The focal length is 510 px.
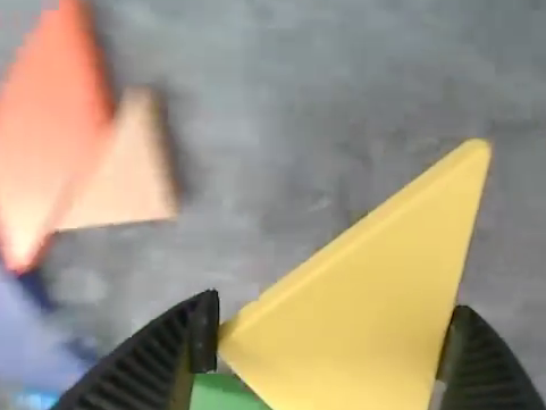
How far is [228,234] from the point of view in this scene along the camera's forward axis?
0.482 feet

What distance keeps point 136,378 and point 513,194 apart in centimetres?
11.1

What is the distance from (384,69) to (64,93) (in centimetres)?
8.1

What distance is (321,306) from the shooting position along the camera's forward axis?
114mm

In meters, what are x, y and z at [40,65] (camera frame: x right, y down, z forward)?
(-0.056, -0.034, 0.125)

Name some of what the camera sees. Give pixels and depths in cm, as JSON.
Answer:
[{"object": "yellow triangle", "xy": [372, 343], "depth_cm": 11.8}]

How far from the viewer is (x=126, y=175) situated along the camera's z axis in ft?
0.44

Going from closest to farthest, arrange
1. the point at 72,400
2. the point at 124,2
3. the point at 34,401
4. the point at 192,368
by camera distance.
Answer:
1. the point at 72,400
2. the point at 192,368
3. the point at 124,2
4. the point at 34,401

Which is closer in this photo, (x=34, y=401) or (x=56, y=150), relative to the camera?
(x=56, y=150)

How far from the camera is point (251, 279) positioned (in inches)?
5.96

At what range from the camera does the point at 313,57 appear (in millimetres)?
135

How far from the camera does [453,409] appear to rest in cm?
8.9

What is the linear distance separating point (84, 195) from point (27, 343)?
0.05m

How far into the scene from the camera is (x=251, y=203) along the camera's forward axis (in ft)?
0.47

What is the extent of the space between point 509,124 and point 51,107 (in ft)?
0.39

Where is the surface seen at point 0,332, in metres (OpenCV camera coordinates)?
(-0.079, 0.037, 0.146)

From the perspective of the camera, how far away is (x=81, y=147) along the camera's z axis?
131 mm

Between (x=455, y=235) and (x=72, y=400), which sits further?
(x=455, y=235)
